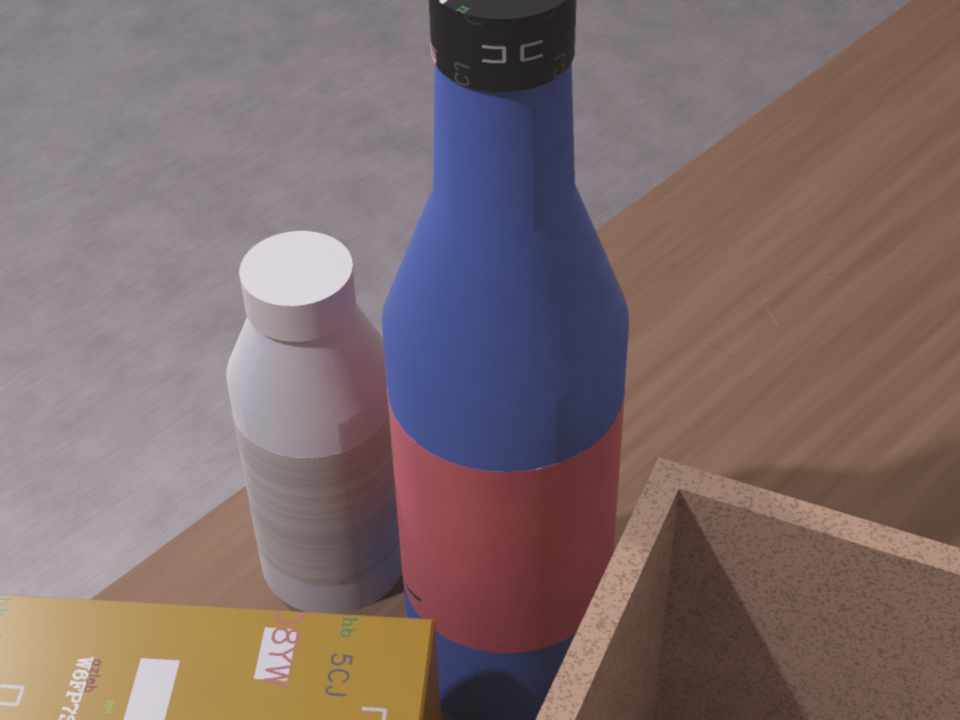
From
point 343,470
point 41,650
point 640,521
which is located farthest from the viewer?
point 343,470

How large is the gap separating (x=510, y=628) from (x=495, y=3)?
181 mm

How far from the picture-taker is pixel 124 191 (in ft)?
5.839

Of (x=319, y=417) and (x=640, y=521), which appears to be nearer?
(x=640, y=521)

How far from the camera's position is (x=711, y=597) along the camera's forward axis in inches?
15.19

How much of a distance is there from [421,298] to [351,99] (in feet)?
5.174

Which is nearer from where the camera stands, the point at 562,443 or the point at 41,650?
the point at 562,443

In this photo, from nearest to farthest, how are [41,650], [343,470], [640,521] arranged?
[640,521] → [41,650] → [343,470]

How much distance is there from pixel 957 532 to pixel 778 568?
6.33 inches

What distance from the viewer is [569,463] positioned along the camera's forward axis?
37.9 centimetres

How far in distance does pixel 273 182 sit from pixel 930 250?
126.2 cm

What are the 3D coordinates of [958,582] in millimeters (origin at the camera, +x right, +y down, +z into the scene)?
(106, 49, 346)

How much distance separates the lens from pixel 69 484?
146.9 cm

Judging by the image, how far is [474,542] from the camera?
1.297ft

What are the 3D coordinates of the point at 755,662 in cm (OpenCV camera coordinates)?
(7.0, 7.7, 39.6)

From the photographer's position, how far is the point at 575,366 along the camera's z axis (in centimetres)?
35.9

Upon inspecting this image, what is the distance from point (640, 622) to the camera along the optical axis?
1.198 feet

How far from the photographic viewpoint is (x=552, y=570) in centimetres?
40.5

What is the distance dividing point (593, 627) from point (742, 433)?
0.702ft

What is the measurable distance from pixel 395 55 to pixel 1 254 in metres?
0.557

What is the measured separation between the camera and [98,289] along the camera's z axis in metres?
1.662

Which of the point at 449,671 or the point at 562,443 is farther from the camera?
the point at 449,671

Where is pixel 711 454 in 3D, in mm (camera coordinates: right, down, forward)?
(78, 32, 531)
